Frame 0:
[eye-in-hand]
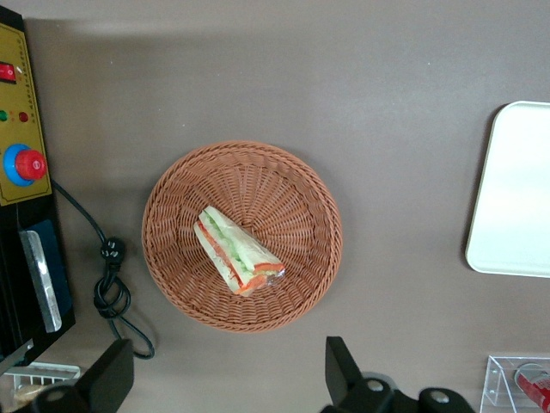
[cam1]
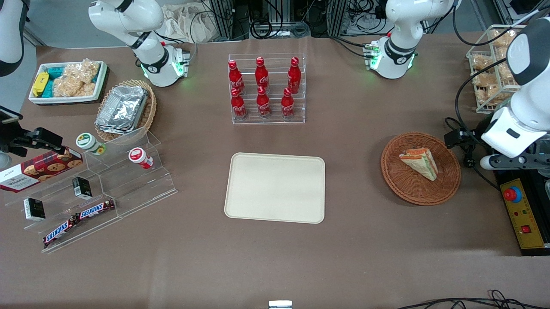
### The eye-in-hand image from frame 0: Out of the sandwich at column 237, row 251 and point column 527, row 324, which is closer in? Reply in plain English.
the sandwich at column 237, row 251

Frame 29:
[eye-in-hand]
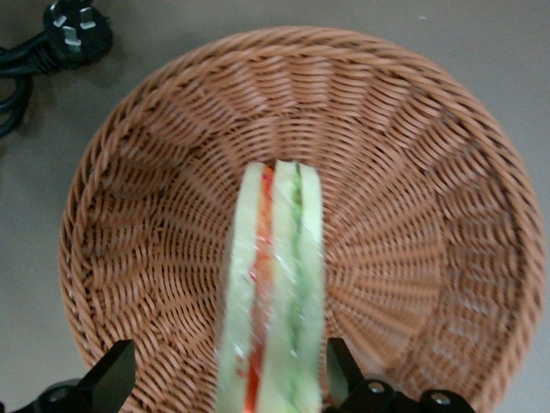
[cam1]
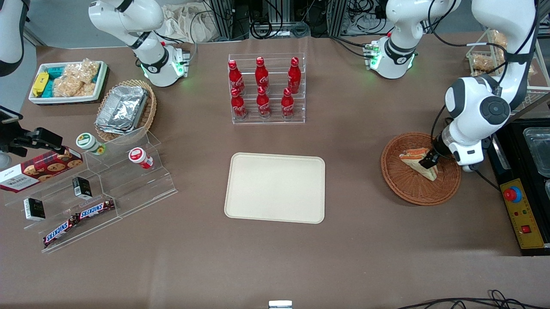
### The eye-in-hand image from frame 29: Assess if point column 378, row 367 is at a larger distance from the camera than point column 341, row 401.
Yes

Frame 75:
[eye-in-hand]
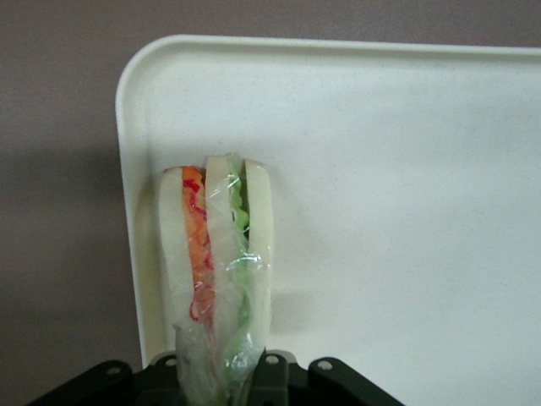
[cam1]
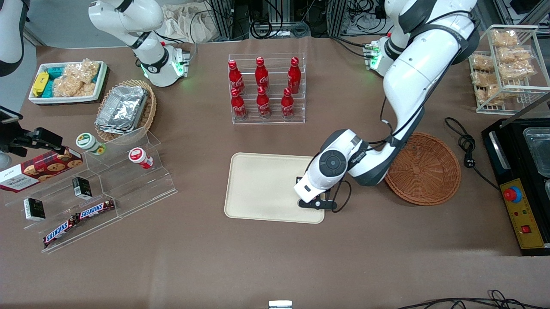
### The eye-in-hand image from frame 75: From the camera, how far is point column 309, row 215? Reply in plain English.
0.192 meters, roughly.

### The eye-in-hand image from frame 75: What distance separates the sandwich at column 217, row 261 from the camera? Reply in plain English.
0.137 meters from the camera.

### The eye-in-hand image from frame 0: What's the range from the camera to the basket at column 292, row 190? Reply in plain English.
About 0.513 meters.

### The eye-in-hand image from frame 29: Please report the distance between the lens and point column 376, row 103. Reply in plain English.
Roughly 0.207 meters from the viewpoint.

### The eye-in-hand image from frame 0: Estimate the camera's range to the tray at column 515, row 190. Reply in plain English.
It's roughly 0.512 meters from the lens.

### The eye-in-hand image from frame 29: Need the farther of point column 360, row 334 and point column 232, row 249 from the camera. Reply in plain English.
Point column 360, row 334 is further.

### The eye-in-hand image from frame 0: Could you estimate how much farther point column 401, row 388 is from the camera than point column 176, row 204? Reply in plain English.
It's 0.083 meters farther away.

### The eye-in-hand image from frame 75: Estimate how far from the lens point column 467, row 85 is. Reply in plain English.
About 0.183 meters.

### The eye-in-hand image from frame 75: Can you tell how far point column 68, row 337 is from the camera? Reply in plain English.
Looks like 0.199 meters.

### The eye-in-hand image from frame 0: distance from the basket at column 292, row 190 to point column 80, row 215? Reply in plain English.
About 0.351 meters, straight-line.

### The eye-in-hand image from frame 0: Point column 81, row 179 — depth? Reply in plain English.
Around 0.532 meters.

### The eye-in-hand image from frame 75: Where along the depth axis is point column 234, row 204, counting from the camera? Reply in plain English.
It's about 0.153 meters away.

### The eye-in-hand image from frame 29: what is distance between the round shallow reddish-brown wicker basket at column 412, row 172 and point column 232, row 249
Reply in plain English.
Straight line: 0.137 meters.

